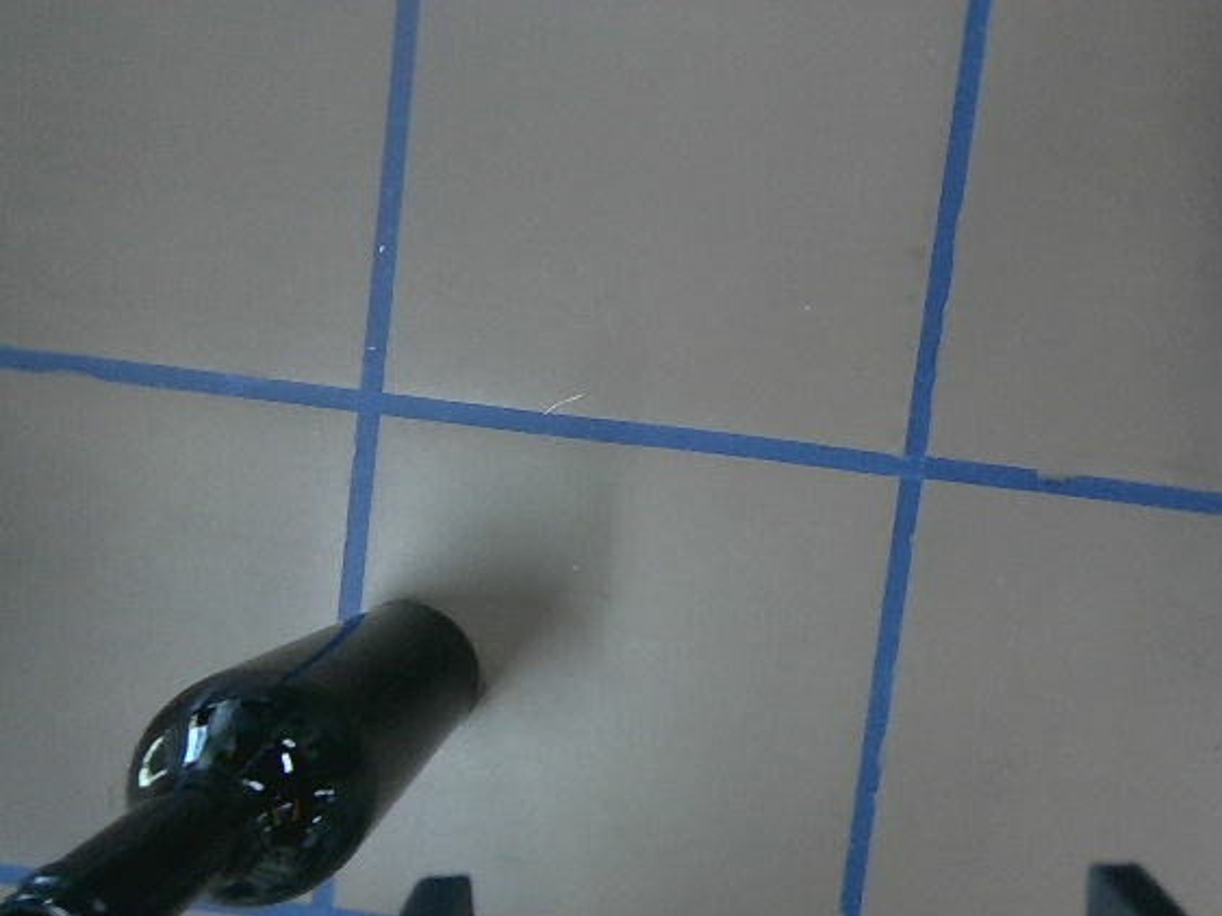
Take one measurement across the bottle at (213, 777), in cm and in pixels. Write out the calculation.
Actual span ≈ 6.6 cm
Edges: (176, 700), (274, 901)
Span in the image = √((274 - 176)² + (901 - 700)²) = 224 px
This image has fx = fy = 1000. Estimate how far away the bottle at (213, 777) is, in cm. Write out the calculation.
Distance from the camera = focal length · actual span / span in the image = 1000 · 6.6 / 224 = 29.5 cm
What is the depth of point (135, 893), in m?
0.221
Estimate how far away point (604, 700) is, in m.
0.452
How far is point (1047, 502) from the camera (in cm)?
44.1
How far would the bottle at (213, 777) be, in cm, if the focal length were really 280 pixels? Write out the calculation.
Distance from the camera = focal length · actual span / span in the image = 280 · 6.6 / 224 = 8.2 cm
